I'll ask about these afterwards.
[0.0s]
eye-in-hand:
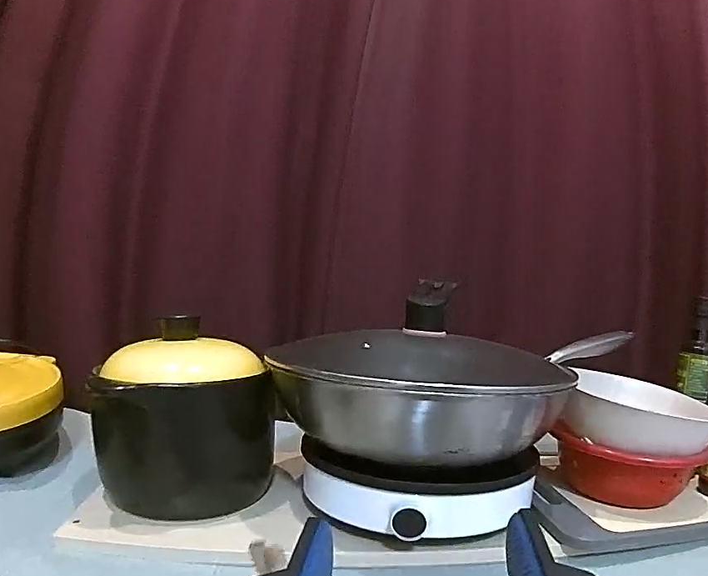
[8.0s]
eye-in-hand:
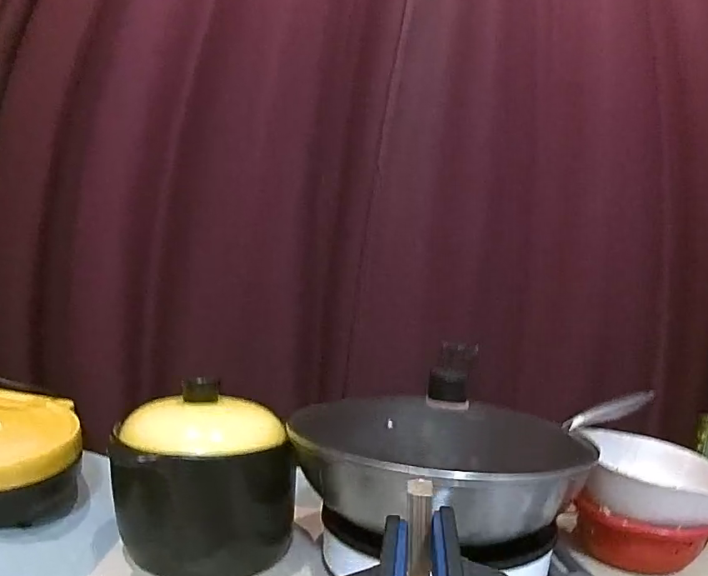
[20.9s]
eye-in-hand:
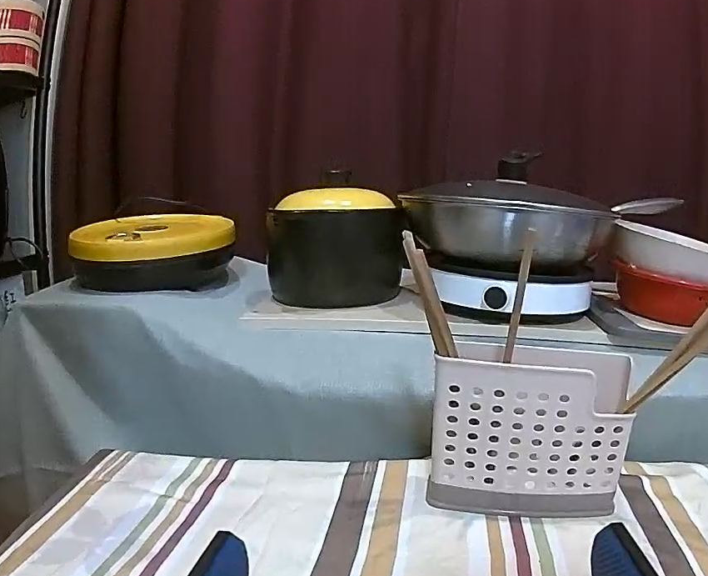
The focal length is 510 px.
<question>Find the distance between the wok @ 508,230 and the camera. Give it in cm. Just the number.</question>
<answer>61.0</answer>
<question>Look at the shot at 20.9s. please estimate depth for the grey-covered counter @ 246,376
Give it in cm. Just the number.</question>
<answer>61.6</answer>
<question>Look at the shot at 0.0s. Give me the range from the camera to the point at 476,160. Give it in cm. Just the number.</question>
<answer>86.2</answer>
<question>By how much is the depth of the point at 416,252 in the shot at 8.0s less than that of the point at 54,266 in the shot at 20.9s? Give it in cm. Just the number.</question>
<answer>19.7</answer>
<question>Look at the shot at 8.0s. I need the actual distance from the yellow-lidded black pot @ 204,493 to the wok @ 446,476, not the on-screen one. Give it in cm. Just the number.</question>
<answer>23.4</answer>
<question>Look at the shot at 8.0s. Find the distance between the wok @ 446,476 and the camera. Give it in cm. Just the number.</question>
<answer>36.5</answer>
